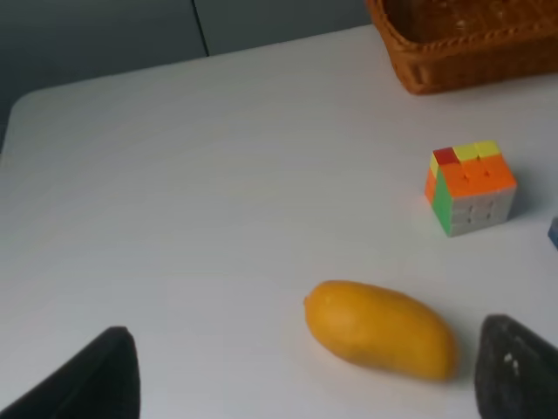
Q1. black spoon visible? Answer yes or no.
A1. No.

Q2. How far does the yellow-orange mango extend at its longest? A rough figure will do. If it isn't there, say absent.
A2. Probably 114 millimeters.

